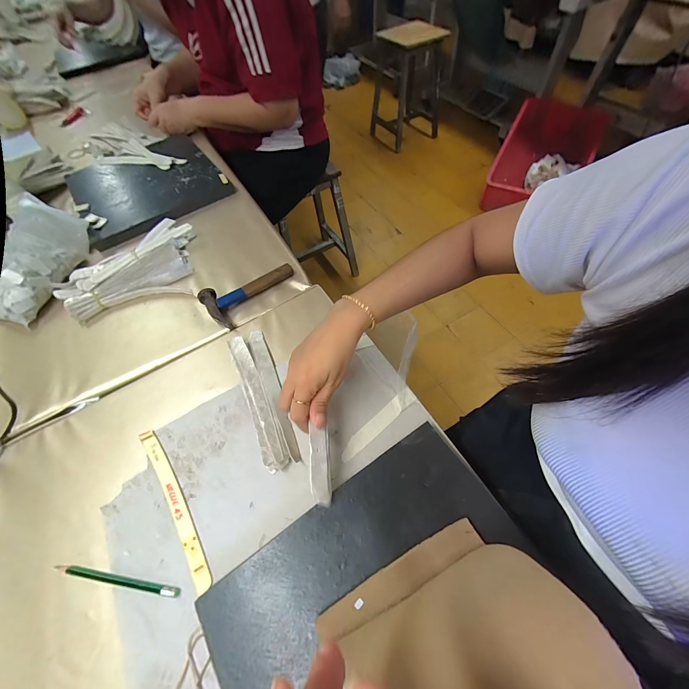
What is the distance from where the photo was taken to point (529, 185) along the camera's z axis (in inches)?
61.28

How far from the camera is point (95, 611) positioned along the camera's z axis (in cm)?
31.5

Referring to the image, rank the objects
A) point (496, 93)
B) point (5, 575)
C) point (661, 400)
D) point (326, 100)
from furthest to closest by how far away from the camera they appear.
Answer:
point (326, 100) → point (496, 93) → point (5, 575) → point (661, 400)

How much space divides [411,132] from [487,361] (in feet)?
5.661

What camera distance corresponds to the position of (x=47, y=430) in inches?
16.60

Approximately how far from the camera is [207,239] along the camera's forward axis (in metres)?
0.601

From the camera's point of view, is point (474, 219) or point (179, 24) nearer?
point (474, 219)

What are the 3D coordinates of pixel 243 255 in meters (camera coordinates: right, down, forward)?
(-0.192, -0.170, 0.579)

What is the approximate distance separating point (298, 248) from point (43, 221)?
1164 millimetres

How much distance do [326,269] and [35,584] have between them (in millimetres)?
1321

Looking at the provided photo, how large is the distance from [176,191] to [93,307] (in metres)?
0.318

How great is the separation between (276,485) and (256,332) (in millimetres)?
222

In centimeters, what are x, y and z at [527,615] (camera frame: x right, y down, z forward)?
(11.2, 16.6, 18.7)

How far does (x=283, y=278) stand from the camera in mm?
531

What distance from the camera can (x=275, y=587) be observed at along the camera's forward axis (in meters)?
0.302

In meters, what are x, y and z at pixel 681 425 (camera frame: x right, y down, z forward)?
(0.194, 0.047, 0.175)

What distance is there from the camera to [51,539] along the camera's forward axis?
1.164ft

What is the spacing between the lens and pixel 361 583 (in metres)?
0.294

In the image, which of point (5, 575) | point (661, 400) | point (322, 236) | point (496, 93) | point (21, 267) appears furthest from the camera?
point (496, 93)

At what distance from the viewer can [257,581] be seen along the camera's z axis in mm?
304

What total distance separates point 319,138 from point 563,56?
1792mm

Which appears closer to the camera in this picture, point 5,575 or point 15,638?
point 15,638

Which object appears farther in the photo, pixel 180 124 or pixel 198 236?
pixel 180 124
